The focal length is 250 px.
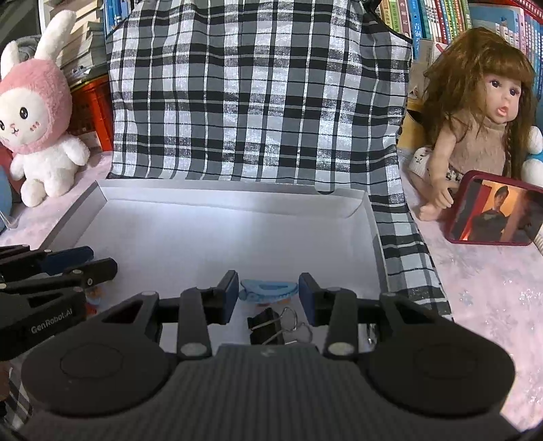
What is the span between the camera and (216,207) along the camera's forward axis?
0.818 feet

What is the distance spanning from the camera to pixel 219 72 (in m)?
0.26

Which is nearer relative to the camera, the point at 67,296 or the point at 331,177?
the point at 67,296

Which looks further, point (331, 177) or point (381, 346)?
point (331, 177)

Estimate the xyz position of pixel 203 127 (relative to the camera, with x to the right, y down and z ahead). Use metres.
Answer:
(-0.081, -0.111, 0.294)

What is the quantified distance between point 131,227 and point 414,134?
378mm

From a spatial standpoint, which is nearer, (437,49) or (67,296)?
(67,296)

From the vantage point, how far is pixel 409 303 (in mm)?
75

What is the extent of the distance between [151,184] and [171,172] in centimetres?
7.1

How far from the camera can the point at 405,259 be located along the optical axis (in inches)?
7.68

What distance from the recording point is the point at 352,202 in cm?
22.4

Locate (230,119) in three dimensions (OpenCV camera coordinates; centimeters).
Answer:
(-4.5, -11.7, 28.8)

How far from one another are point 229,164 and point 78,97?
300 millimetres

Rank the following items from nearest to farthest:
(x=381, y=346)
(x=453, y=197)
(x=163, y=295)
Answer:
1. (x=381, y=346)
2. (x=163, y=295)
3. (x=453, y=197)

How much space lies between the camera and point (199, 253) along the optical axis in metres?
0.21

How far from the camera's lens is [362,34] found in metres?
0.22

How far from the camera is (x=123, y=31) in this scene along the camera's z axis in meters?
0.23

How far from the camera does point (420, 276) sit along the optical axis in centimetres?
17.6

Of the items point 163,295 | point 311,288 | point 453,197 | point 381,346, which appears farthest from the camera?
point 453,197

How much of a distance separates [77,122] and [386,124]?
503 mm

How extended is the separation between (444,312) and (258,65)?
312mm

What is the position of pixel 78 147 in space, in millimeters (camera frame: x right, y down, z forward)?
(-305, -110, 311)

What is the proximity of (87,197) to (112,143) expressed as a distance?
0.573 ft
